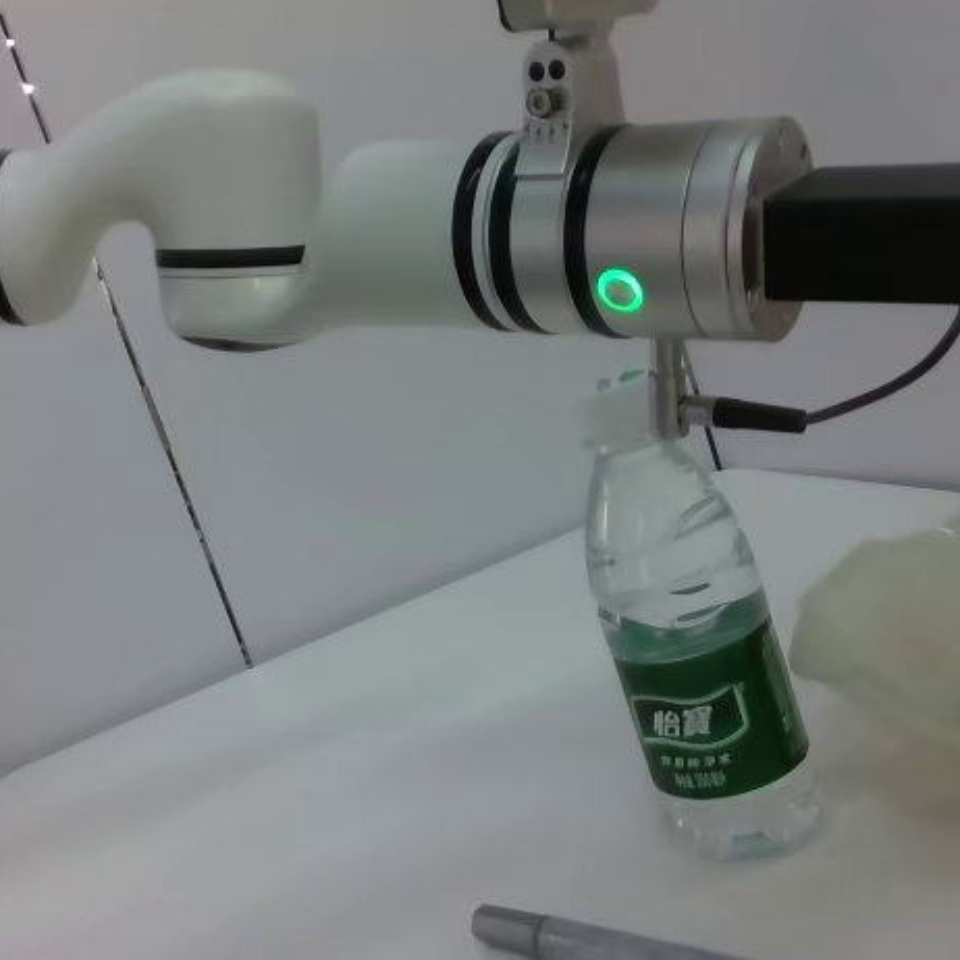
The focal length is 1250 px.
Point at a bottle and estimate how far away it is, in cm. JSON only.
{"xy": [674, 580], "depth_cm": 43.5}
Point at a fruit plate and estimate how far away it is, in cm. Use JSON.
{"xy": [896, 632], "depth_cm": 52.6}
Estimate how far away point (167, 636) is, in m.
0.886
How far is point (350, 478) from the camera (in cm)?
91.8
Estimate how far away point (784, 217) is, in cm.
33.4
